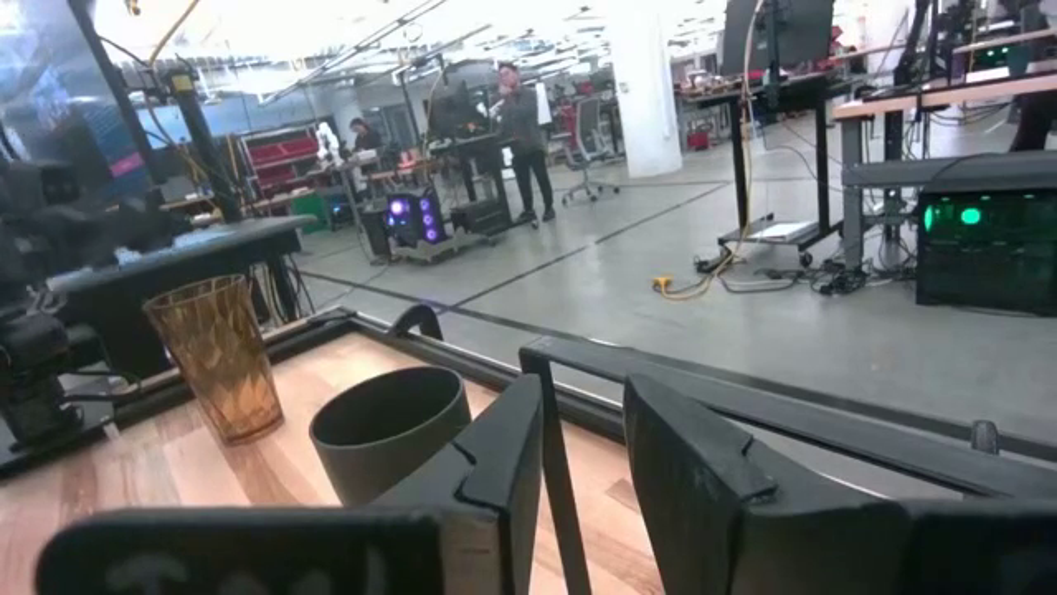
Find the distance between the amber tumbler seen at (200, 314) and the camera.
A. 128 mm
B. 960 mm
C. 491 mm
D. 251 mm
C. 491 mm
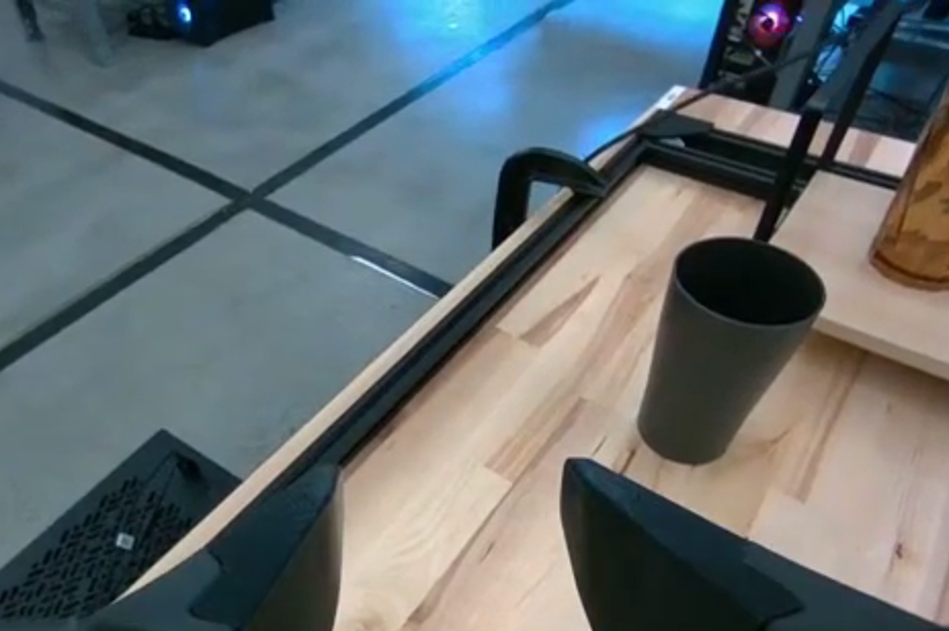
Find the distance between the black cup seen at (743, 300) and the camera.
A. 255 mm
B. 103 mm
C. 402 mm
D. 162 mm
C. 402 mm
